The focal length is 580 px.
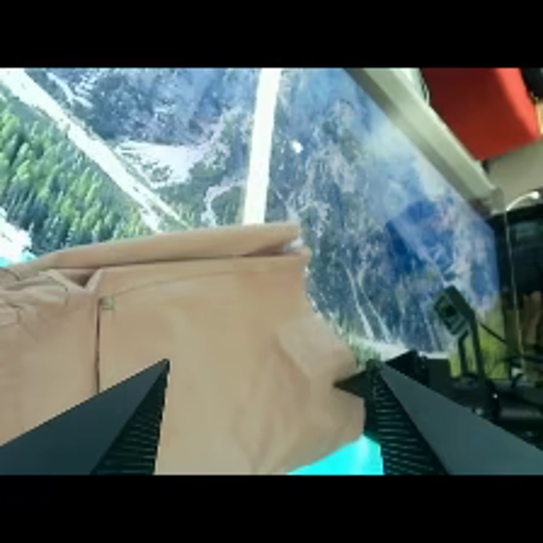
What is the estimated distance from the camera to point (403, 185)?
907 mm

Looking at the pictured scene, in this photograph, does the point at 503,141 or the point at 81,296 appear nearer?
the point at 81,296

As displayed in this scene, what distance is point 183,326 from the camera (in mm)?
459

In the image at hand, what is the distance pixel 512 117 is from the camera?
273.8 cm

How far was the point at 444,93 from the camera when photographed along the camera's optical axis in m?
2.757

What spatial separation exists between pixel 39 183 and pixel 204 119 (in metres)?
0.215

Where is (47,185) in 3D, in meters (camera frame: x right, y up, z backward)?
(-0.151, 0.071, -0.426)

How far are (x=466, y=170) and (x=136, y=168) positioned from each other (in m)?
0.852

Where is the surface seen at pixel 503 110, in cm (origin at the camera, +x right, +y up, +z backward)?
(116.8, 81.1, -272.8)

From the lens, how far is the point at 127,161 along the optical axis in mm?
491

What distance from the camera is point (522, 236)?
114.2cm

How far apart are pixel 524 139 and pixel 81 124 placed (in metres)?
2.803

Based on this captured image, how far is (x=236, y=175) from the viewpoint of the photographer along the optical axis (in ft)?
1.955

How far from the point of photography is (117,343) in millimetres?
417

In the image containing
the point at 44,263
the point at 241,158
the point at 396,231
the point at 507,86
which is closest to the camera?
the point at 44,263

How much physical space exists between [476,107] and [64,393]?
2.796m

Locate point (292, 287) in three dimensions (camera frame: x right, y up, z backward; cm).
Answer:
(3.6, -0.4, -55.2)

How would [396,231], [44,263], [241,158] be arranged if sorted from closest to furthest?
[44,263] → [241,158] → [396,231]

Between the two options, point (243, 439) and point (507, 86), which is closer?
point (243, 439)

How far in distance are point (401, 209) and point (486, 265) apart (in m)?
0.303

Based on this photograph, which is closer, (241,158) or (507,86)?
(241,158)

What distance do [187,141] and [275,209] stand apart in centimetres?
12.7

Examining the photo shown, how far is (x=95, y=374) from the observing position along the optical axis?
0.401 metres
